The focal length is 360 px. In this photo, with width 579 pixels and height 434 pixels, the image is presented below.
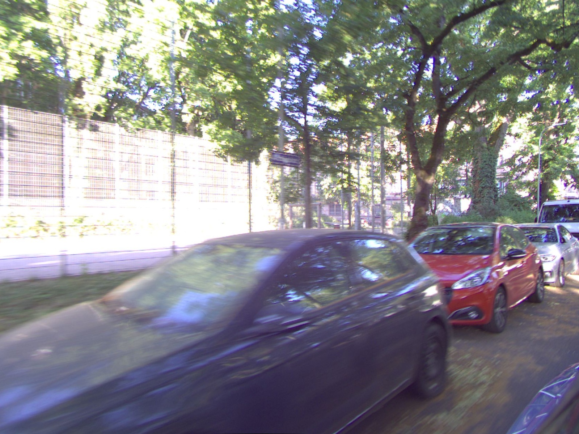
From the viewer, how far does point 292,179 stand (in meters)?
10.5

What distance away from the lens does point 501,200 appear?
26093mm

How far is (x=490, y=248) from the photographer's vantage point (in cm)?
551

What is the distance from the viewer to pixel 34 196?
66.6 feet

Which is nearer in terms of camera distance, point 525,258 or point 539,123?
point 525,258

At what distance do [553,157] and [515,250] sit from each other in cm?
3144

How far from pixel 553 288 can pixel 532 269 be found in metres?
2.58

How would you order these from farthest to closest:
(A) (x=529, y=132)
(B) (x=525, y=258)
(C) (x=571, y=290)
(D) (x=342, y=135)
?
(A) (x=529, y=132) → (D) (x=342, y=135) → (C) (x=571, y=290) → (B) (x=525, y=258)

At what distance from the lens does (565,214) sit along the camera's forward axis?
51.1ft

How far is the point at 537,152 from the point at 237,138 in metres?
29.1

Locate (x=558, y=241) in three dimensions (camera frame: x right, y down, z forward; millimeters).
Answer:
(6196, 553, 8862)

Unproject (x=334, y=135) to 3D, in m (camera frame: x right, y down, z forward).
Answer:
(1.20, -2.15, 10.00)

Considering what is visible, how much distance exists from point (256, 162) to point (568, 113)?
3195 cm

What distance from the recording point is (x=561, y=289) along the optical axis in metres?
7.92

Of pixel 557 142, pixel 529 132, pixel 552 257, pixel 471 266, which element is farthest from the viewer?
pixel 529 132

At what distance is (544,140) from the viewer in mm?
30837

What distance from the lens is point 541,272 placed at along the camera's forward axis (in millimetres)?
6967

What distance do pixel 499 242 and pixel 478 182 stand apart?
20.4m

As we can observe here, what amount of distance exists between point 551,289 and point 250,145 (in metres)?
7.03

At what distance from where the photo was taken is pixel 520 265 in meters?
5.87

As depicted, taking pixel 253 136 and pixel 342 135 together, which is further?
pixel 342 135

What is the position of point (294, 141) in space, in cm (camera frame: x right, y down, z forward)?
(10, -165, 822)

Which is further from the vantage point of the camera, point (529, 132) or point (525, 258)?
point (529, 132)
